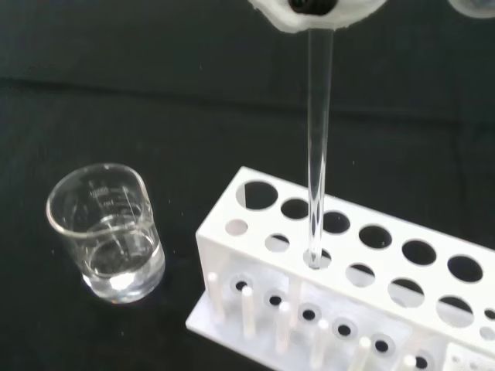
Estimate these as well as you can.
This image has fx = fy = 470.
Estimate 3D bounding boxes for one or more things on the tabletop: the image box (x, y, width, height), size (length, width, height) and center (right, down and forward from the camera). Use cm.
glass beaker: [46, 164, 119, 139]; [6.7, 6.6, 9.9]; [-10.5, 4.2, 37.1] cm

